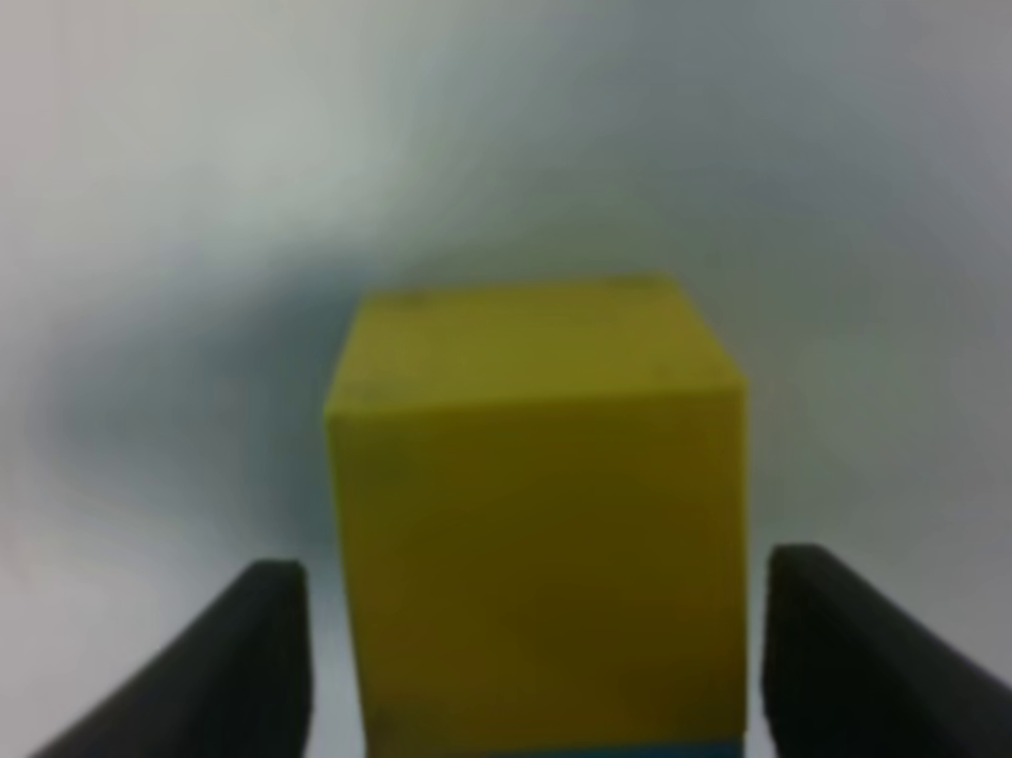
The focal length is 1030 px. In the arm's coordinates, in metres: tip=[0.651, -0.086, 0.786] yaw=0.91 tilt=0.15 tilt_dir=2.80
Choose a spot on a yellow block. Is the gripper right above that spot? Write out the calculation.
Yellow block: at (536, 486)
Going straight down, the gripper lands at: (511, 609)
Error right in the image ≈ 0.003 m
Error up in the image ≈ 0.021 m
Image right, in the arm's axes = (cos(yaw), sin(yaw)) = (cos(0.91), sin(0.91)) = (0.614, 0.790)
Image up, in the arm's axes = (-sin(yaw), cos(yaw)) = (-0.790, 0.614)
Move = error right · image right + error up · image up = 0.003 · (0.614, 0.790) + 0.021 · (-0.790, 0.614) = (-0.015, 0.015) m
Target = tip + move = (0.651, -0.086) + (-0.015, 0.015) = (0.636, -0.071) m
Distance to move = √((-0.015)² + 0.015²) = 0.021 m
Lined up (within 0.02 m)? 0.021 ≥ 0.02, so no
